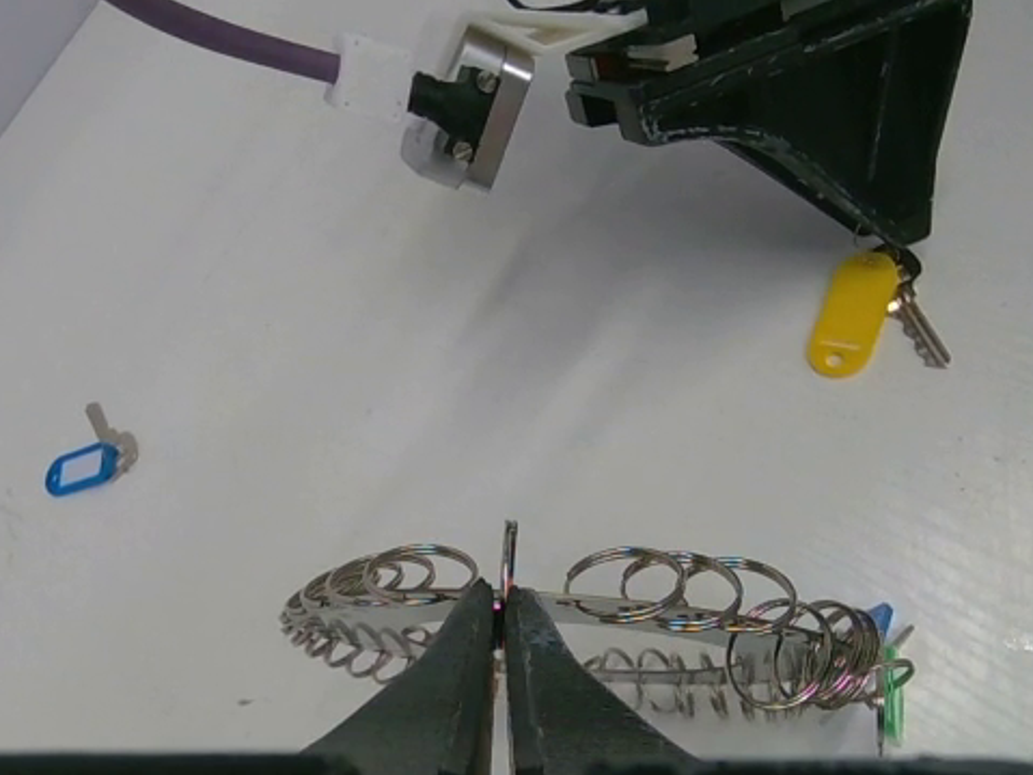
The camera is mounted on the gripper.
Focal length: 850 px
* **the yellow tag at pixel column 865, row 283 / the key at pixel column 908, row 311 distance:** 0.019 meters
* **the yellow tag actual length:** 0.049 meters
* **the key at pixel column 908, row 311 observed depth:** 0.297 meters
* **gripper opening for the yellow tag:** 0.021 meters
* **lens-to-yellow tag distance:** 0.304 meters
